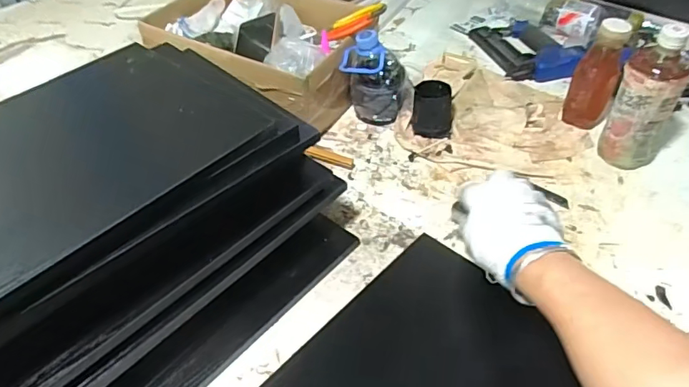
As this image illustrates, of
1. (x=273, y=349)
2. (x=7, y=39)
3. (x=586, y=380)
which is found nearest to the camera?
(x=586, y=380)

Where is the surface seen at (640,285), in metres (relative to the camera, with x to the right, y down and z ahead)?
(0.342, 0.106, 0.577)

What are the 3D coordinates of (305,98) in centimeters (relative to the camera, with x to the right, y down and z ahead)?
(-5.4, -13.3, 69.7)

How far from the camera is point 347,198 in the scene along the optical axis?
671 millimetres

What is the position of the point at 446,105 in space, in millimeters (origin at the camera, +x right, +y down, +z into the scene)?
(155, -133, 756)

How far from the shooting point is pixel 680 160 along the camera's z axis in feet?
2.428

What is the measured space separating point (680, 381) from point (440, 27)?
2.947 ft

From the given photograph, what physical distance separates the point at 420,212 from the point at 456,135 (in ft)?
0.520

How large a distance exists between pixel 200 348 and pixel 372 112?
1.411ft

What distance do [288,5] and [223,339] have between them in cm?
62.9

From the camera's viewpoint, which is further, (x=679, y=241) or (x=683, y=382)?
(x=679, y=241)

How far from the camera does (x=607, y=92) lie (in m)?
0.735

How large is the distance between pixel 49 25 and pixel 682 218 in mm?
1189

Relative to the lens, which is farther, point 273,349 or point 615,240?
point 615,240

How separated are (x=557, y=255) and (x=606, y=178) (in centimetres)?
37.0

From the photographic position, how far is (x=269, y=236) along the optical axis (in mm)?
512

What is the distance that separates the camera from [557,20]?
3.141ft

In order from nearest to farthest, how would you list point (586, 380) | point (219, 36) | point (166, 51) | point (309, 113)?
point (586, 380)
point (166, 51)
point (309, 113)
point (219, 36)

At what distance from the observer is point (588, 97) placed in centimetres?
74.2

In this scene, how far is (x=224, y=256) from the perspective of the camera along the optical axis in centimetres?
47.7

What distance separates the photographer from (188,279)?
45.7 centimetres

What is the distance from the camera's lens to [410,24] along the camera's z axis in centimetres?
105.5
